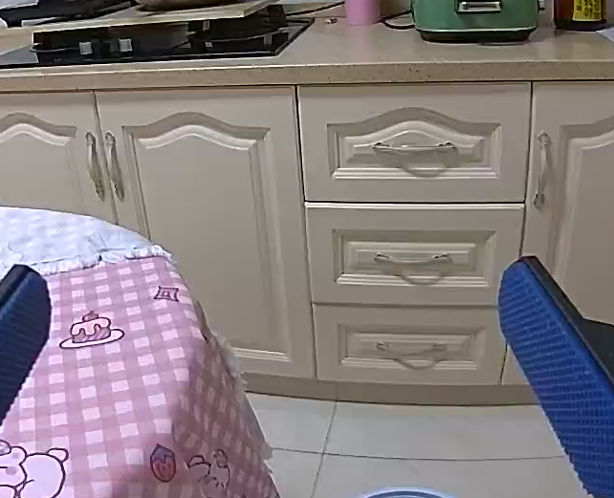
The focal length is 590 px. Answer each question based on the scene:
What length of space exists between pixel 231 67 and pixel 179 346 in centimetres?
65.6

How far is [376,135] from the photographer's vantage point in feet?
3.284

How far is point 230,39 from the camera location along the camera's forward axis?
1198mm

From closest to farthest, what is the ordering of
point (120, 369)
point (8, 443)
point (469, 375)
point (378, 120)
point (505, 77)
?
point (8, 443), point (120, 369), point (505, 77), point (378, 120), point (469, 375)

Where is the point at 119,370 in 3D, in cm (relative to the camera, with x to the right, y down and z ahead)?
(-14.1, 9.9, 43.6)

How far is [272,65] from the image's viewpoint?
0.976 meters

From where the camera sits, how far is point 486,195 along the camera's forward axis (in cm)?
101.9

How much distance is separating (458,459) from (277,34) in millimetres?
998

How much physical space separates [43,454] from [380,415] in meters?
1.047

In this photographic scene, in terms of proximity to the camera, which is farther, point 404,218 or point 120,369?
point 404,218

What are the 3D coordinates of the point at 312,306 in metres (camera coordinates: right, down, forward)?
(0.011, 0.119, 1.214)

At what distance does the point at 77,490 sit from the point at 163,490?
0.203 ft

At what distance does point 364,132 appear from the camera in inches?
39.48

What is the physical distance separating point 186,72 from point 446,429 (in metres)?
0.930

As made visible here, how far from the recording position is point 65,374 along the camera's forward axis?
0.429m

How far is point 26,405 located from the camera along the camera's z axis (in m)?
0.395

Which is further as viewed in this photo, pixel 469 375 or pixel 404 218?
pixel 469 375

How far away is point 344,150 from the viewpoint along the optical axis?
3.368 feet

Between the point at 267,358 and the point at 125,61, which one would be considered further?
the point at 267,358

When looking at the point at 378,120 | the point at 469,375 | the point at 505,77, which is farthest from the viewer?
the point at 469,375

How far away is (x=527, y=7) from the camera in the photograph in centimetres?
96.7

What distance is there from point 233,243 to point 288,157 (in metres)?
0.225

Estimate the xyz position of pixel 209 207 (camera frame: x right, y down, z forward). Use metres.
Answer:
(-0.188, -0.078, 1.142)
